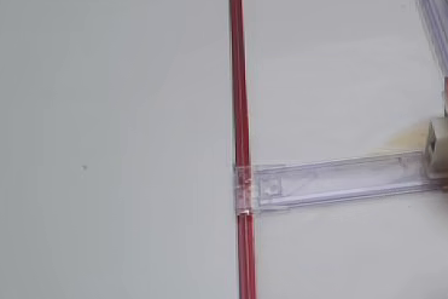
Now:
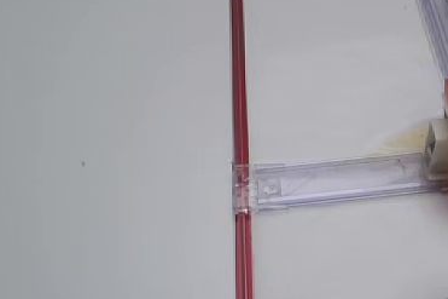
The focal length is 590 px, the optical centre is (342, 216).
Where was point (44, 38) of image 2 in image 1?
[44, 43]
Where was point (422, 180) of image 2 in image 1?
[423, 179]
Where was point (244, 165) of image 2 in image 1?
[245, 166]
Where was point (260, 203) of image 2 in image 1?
[261, 204]
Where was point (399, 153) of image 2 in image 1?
[399, 152]
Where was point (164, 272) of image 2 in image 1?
[167, 275]
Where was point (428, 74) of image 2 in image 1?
[427, 72]
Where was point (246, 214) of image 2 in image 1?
[248, 215]
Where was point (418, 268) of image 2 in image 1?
[420, 266]
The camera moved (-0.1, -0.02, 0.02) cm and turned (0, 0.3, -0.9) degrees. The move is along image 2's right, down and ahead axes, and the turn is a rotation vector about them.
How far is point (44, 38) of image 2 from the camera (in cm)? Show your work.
Same point in image 1: (44, 43)
Lens distortion: small
Corrected for the turn = (44, 43) rotated by (0, -0.3, 0.9) degrees = (43, 38)
Parallax in x = 43 - 44 = -1 px, too small to triangulate
Depth ≈ 50.1 cm
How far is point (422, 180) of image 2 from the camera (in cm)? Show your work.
Same point in image 1: (423, 179)
Lens distortion: small
Corrected for the turn = (423, 179) rotated by (0, -0.3, 0.9) degrees = (420, 180)
Parallax in x = 420 - 422 = -2 px, too small to triangulate
Depth ≈ 41.0 cm
